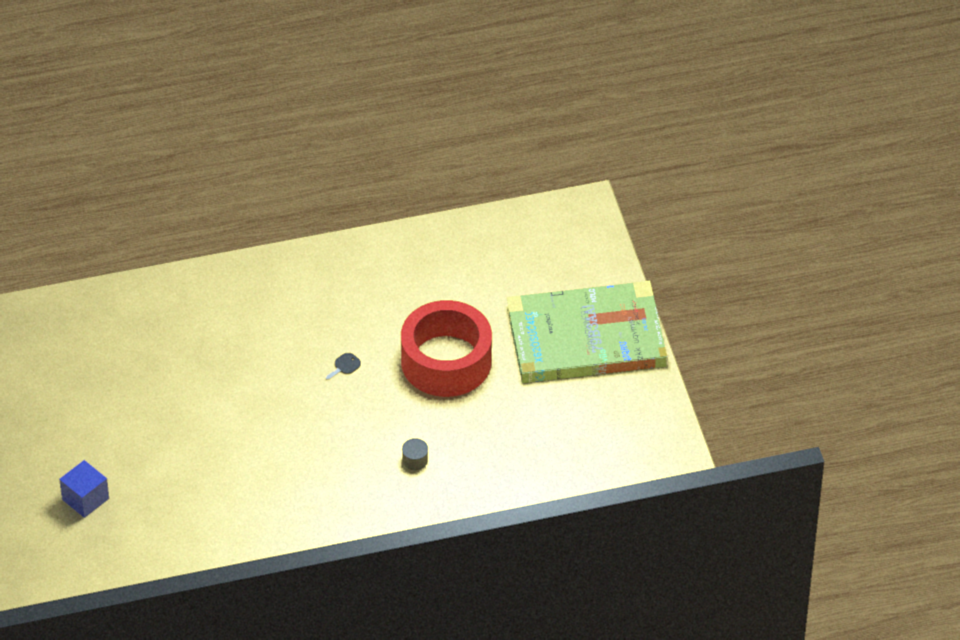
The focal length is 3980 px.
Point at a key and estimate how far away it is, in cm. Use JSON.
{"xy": [345, 364], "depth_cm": 461.7}
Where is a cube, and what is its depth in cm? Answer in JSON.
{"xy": [84, 488], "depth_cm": 445.4}
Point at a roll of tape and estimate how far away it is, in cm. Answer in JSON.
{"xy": [442, 325], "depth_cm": 463.3}
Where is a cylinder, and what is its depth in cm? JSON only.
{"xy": [415, 454], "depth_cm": 450.9}
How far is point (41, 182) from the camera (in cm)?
576.1
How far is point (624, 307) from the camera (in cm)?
465.3
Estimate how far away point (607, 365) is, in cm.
460.2
